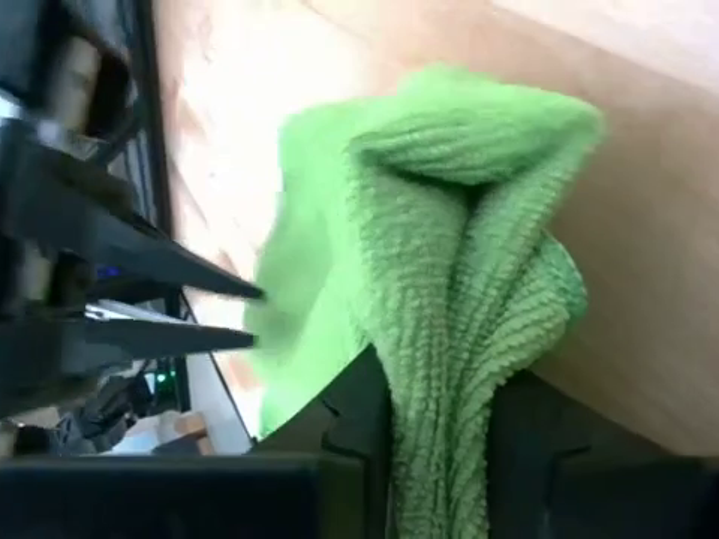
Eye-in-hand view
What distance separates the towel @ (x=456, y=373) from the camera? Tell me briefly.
8.4 cm.
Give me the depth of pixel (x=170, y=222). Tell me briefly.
Around 56.8 cm.
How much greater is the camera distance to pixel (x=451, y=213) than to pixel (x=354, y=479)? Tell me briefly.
It's 4.4 cm farther away.
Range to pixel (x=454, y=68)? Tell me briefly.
I'd say 14.4 cm.
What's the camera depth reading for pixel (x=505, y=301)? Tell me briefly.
Roughly 8.8 cm.
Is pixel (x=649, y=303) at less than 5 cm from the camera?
no
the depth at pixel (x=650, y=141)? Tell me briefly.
It's roughly 10.1 cm from the lens.
